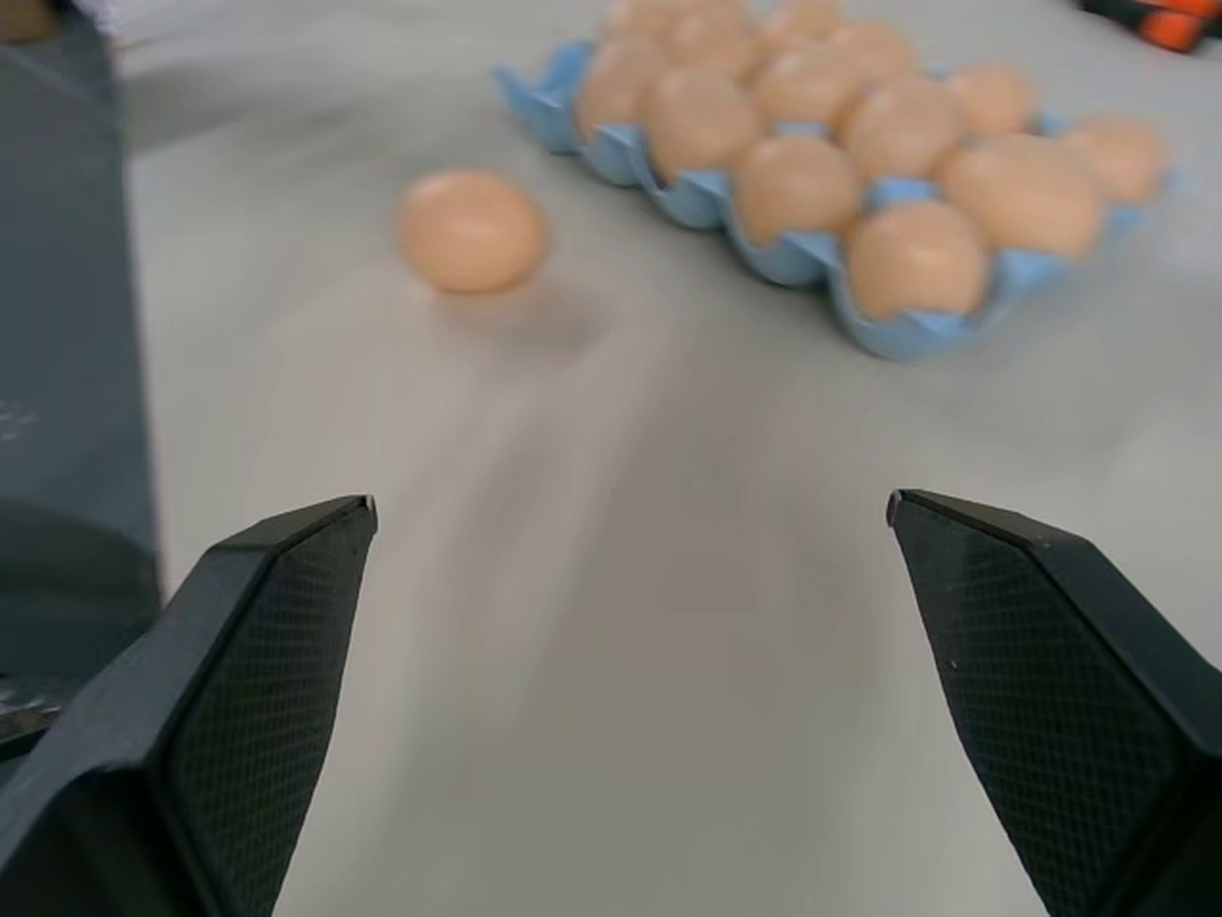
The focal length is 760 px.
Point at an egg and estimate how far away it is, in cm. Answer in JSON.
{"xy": [919, 256], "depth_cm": 21.2}
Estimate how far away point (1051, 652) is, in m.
0.069
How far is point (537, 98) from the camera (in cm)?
32.5
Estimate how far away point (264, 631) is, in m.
0.068
